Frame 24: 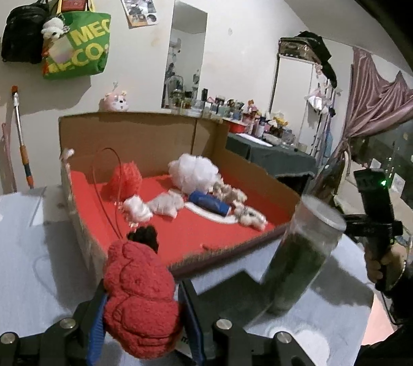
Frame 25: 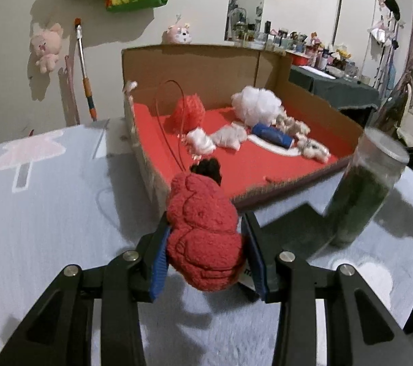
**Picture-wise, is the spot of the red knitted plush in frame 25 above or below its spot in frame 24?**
above

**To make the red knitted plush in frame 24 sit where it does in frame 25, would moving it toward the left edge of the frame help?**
no

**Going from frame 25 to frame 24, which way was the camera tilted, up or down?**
up

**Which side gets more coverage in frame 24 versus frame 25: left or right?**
right

